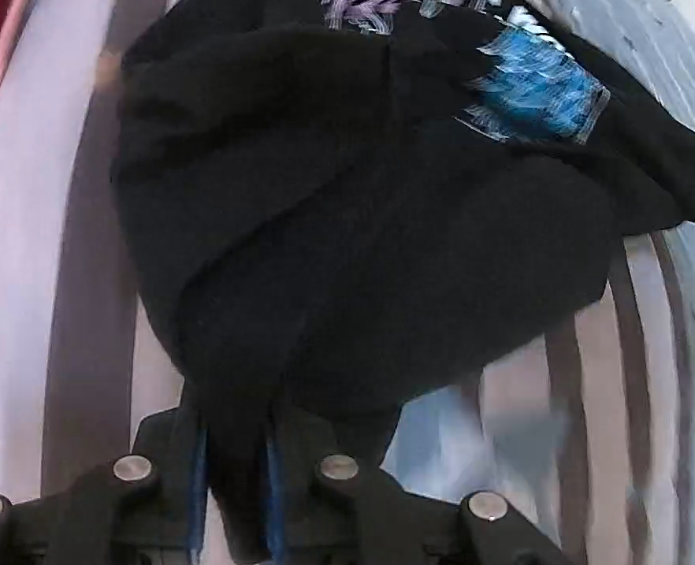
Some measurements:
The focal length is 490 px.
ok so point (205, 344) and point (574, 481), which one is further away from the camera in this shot Point (574, 481)
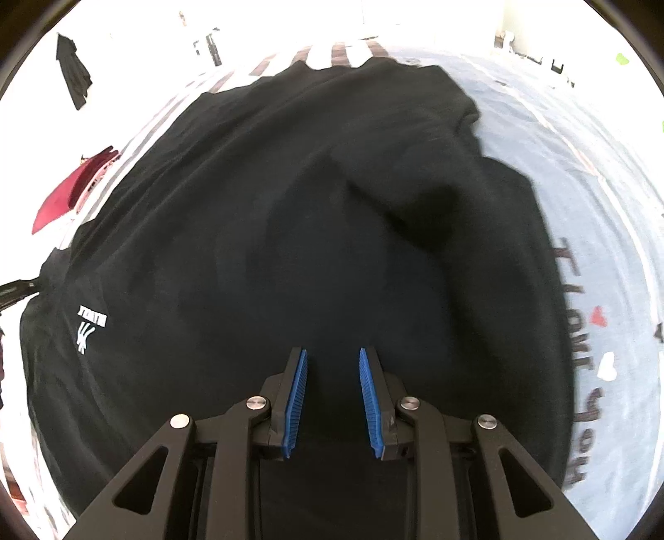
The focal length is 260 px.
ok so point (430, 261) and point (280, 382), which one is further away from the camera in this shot Point (430, 261)
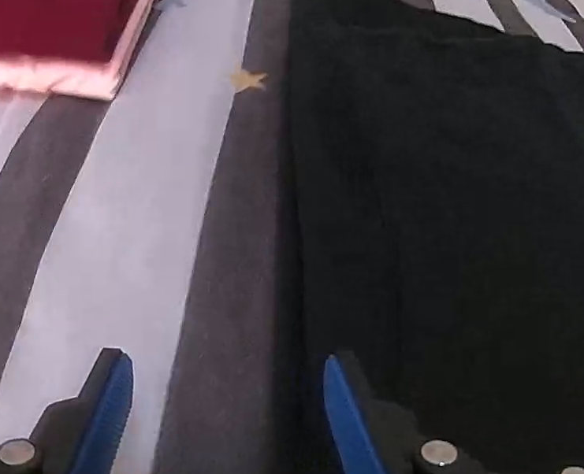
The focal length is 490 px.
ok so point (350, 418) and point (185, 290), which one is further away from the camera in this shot Point (185, 290)
